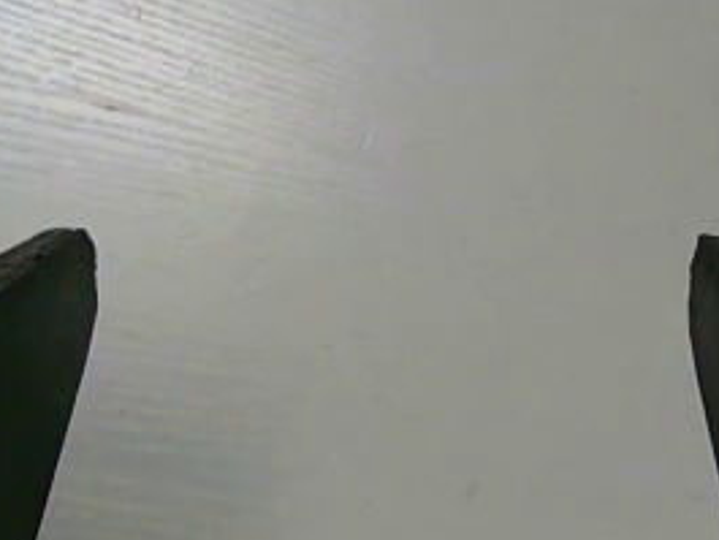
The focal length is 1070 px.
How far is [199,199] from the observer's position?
31.5 cm

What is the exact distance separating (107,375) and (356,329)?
7.8 centimetres

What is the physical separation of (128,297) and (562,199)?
154 mm

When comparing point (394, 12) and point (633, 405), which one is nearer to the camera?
point (394, 12)

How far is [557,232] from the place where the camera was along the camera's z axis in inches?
14.66

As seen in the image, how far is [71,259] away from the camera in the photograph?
0.15 m

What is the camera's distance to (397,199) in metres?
0.34

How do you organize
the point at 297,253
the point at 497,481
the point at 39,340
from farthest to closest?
the point at 497,481 > the point at 297,253 > the point at 39,340

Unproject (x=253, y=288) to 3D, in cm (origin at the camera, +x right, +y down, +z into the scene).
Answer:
(-3.1, 0.5, 32.5)

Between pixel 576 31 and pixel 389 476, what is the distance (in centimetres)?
16.6

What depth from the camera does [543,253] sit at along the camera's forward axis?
0.37m

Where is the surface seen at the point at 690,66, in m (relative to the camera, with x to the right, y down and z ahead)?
(0.127, -0.078, 0.395)

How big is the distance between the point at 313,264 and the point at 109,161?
70 millimetres

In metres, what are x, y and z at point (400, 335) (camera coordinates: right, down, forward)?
(0.014, 0.020, 0.348)

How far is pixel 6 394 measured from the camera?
0.13 m

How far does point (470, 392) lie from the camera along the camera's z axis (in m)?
0.36

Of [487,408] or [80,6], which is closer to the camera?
[80,6]

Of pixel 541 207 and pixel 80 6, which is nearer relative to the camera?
pixel 80 6

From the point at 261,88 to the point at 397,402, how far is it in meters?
0.11

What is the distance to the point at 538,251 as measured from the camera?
0.37m

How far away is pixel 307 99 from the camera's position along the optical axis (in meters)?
0.33

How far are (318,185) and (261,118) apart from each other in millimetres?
28

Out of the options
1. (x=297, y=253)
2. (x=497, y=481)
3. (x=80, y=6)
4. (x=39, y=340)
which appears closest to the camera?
(x=39, y=340)
